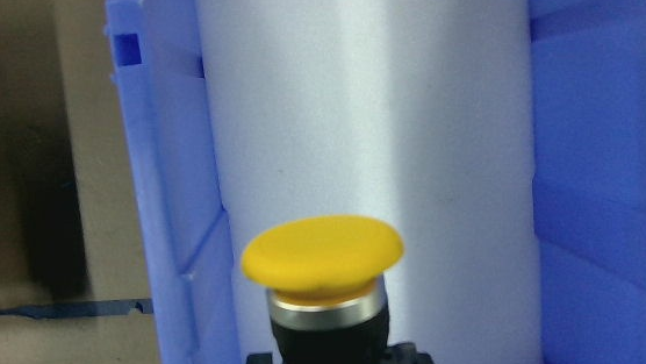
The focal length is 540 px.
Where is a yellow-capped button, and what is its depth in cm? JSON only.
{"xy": [328, 256], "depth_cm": 14.0}
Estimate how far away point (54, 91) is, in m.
0.318
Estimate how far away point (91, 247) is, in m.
0.334
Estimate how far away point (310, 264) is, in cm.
13.7
